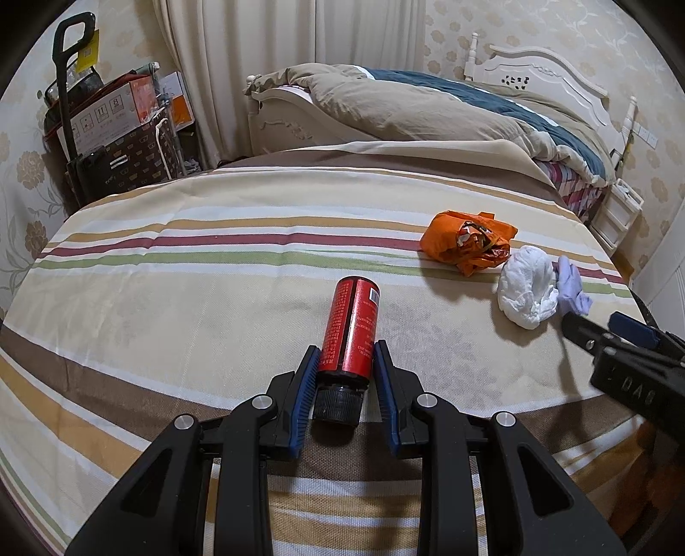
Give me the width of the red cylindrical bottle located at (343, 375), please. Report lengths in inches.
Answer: 0.8
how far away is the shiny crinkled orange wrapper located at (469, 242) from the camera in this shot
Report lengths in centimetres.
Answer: 14.1
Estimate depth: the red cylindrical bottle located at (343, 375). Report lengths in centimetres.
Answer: 10.0
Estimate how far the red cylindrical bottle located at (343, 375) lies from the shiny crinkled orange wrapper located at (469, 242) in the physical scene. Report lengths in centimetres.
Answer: 10.5
